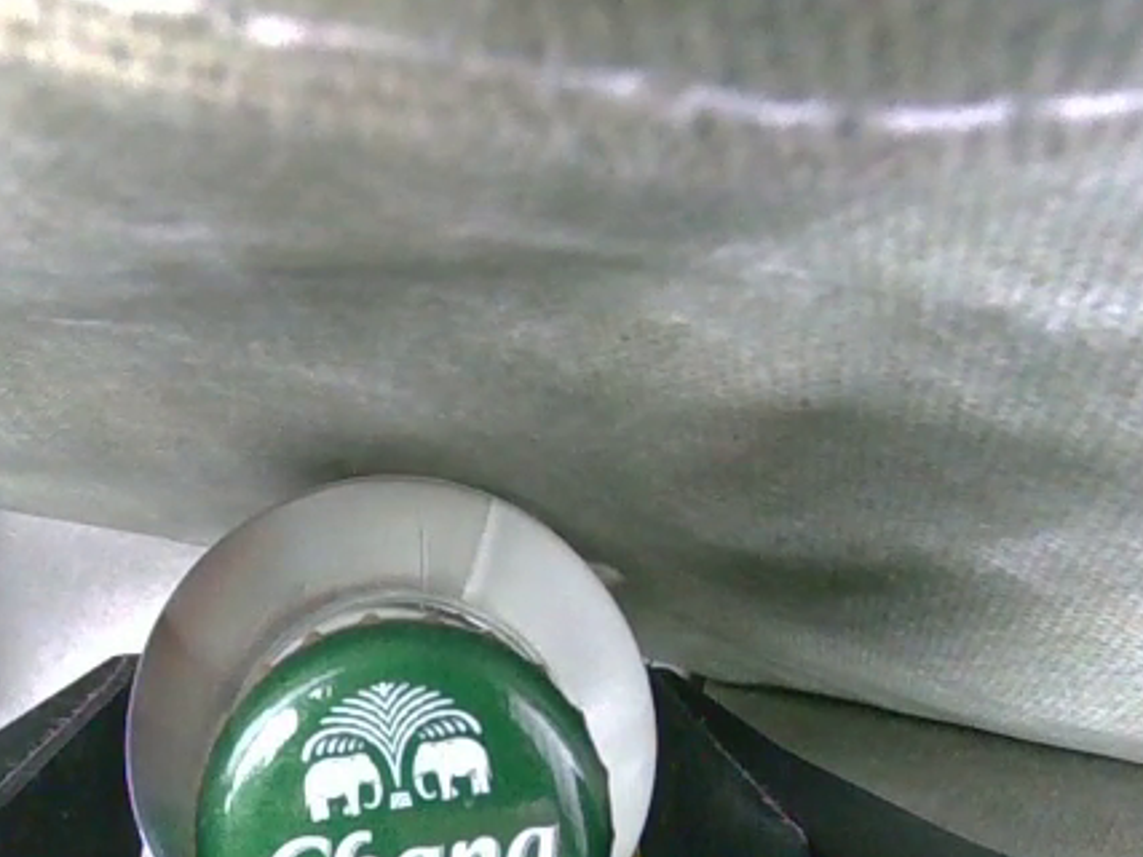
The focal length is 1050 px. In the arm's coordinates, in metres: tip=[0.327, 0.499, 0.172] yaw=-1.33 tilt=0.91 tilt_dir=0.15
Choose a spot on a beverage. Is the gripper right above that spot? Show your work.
Beverage: at (392, 721)
Spot straight below the gripper: (396, 674)
Offset right in the image ≈ -0.007 m
Offset up in the image ≈ 0.003 m
Image right, in the arm's axes = (cos(yaw), sin(yaw)) = (cos(-1.33), sin(-1.33)) = (0.238, -0.971)
Image up, in the arm's axes = (-sin(yaw), cos(yaw)) = (0.971, 0.238)
Move = offset right × image right + offset up × image up = -0.007 × (0.238, -0.971) + 0.003 × (0.971, 0.238) = (0.001, 0.008) m
New position = tip + move = (0.327, 0.499) + (0.001, 0.008) = (0.328, 0.507) m
Distance to move = √(0.001² + 0.008²) = 0.008 m
Lined up (within 0.02 m)? 0.008 < 0.02, so yes
